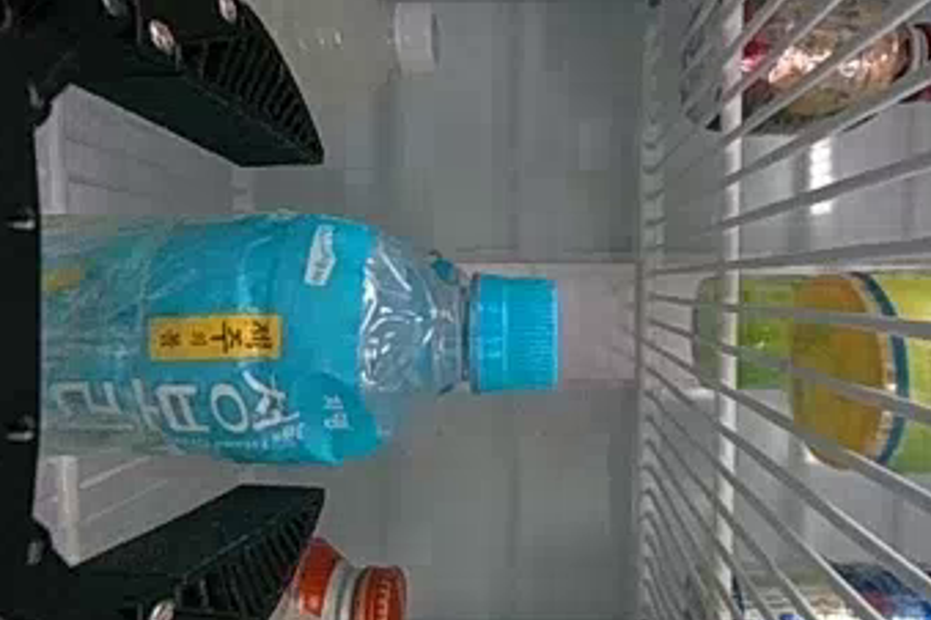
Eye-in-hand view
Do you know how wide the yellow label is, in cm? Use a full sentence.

The span of the yellow label from edge to edge is 1.0 centimetres.

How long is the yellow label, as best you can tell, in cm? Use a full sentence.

From one end to the other, the yellow label is roughly 2.9 centimetres.

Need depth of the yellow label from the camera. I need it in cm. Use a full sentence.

The z-distance from the camera to the yellow label is 13.1 centimetres.

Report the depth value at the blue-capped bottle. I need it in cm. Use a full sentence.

Seen from the camera, the blue-capped bottle lies at a depth of 13.3 centimetres.

